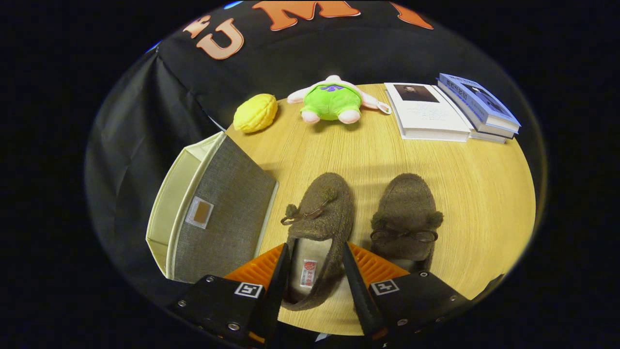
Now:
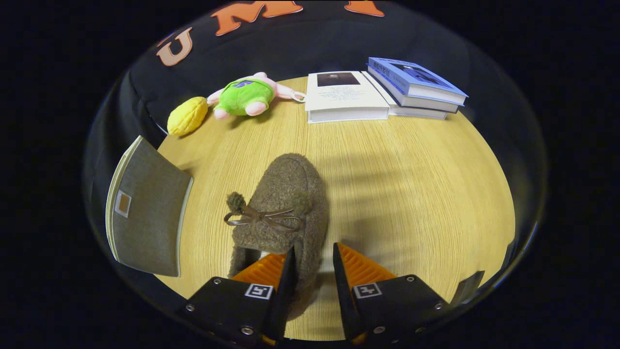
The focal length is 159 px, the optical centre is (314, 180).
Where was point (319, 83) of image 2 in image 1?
[402, 97]
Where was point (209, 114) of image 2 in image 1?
[280, 113]
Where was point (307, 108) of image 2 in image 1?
[404, 125]
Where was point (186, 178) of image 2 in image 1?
[272, 182]
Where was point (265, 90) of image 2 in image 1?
[356, 98]
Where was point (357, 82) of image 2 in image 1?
[436, 100]
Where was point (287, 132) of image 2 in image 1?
[384, 145]
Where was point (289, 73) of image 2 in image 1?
[360, 78]
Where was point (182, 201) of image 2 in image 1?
[266, 205]
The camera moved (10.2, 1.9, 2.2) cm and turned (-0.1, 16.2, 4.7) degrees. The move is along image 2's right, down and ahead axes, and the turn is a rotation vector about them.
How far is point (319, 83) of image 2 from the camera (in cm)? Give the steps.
Match in image 1: (402, 97)
Lens distortion: too large to triangulate
Depth by eye: about 34.4 cm
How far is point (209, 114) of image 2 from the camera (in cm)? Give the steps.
Match in image 1: (280, 113)
Lens distortion: too large to triangulate
Depth by eye: about 44.7 cm
